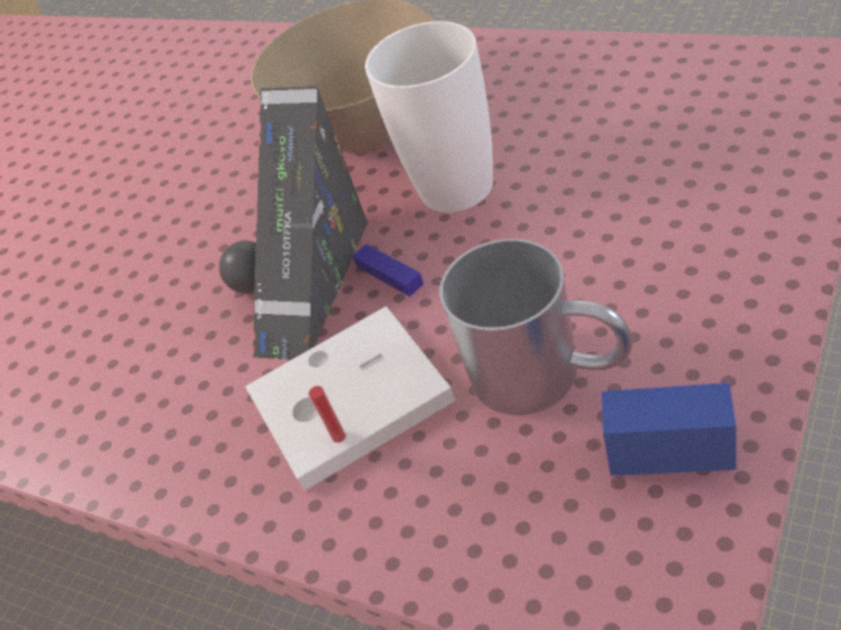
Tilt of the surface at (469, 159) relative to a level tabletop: 84°
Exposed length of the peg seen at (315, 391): 4.9 cm
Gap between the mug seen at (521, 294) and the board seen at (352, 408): 1.4 cm
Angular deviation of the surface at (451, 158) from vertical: 5°
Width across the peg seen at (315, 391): 1.0 cm
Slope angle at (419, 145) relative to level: 86°
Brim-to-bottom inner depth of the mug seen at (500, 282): 8.7 cm
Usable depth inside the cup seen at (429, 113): 12.6 cm
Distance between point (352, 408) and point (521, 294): 13.8 cm
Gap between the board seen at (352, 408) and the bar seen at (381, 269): 2.4 cm
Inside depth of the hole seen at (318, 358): 0.6 cm
